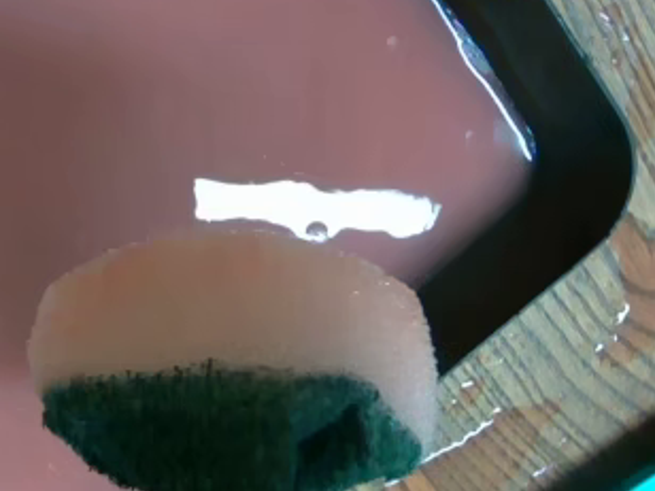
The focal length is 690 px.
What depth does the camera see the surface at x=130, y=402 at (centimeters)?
That's 6.3cm.
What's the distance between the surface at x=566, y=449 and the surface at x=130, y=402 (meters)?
0.238m or so.
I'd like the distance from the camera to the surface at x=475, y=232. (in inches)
Depth: 8.9in.
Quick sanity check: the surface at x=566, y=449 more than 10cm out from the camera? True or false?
true
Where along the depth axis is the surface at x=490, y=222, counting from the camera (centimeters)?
Close to 22.5cm.
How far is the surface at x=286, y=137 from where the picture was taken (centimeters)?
Close to 20.0cm.
